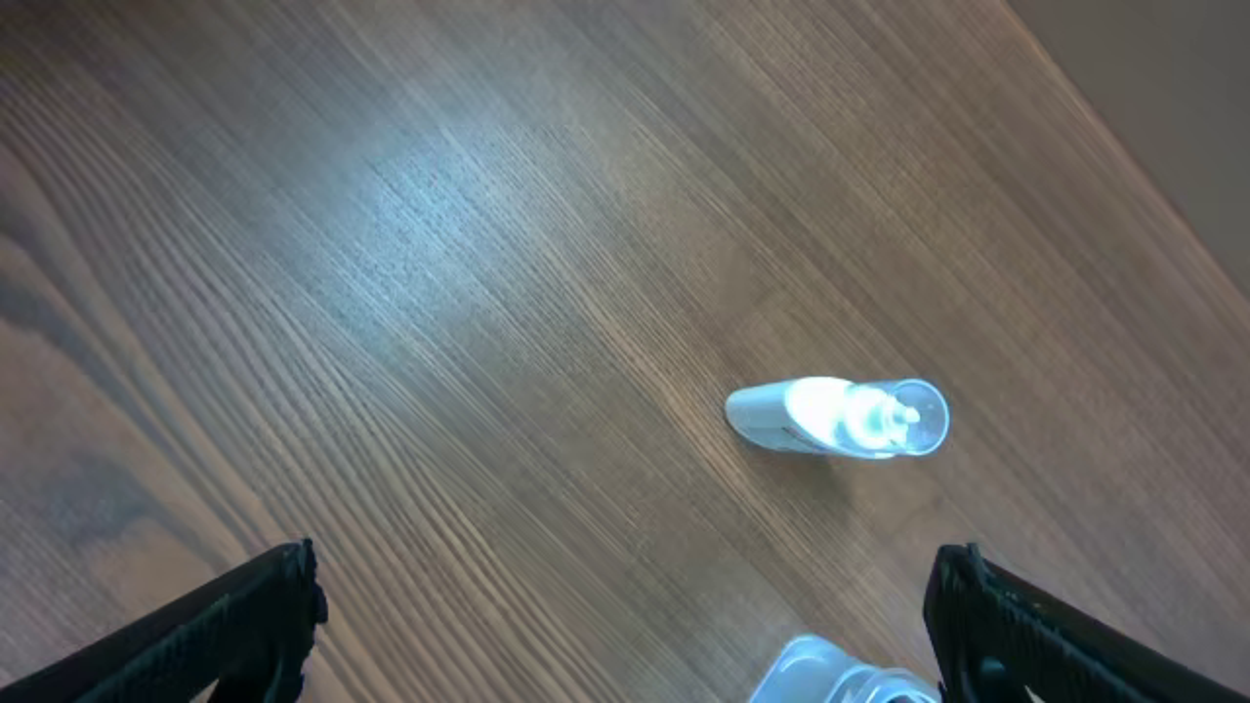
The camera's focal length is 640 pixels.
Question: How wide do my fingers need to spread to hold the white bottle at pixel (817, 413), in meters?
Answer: Approximately 0.033m

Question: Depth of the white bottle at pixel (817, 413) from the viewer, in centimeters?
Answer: Approximately 28.3cm

